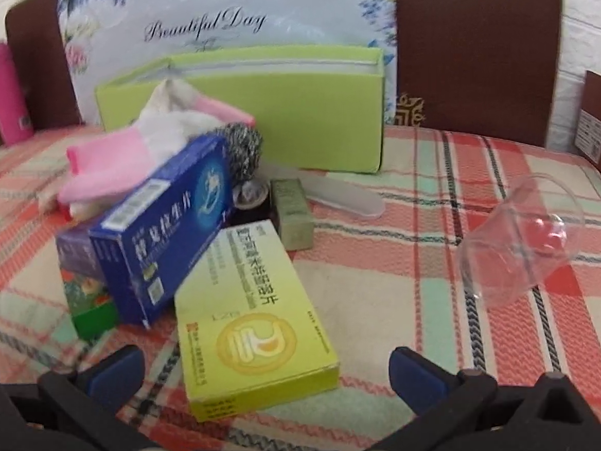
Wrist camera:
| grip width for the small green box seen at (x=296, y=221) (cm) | 2.2 |
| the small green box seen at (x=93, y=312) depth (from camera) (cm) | 19.3 |
